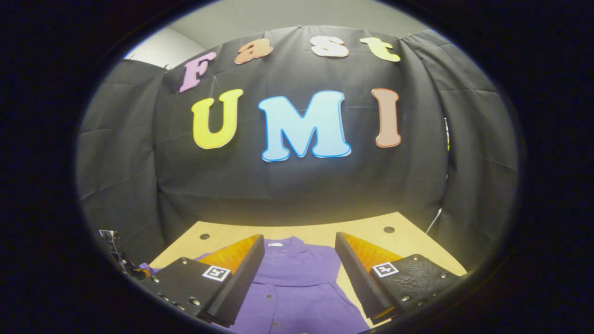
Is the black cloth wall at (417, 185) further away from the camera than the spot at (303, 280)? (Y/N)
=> Y
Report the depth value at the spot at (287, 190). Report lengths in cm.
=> 60.3 cm
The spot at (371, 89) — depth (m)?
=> 0.495 m
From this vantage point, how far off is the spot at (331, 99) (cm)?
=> 51.4 cm
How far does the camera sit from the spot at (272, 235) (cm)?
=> 56.1 cm
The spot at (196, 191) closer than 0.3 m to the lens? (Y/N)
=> N
